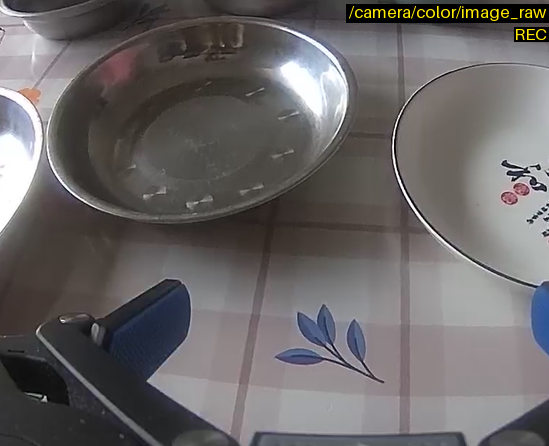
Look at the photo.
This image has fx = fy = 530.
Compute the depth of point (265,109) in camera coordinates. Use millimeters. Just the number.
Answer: 360
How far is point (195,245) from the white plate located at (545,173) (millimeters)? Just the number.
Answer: 209
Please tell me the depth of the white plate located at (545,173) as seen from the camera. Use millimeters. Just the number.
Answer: 293
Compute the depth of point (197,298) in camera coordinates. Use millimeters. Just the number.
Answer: 272
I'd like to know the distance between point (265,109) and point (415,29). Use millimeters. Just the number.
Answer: 162
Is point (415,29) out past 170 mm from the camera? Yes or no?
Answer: yes
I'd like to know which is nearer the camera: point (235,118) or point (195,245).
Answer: point (195,245)
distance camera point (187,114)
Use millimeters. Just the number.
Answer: 363
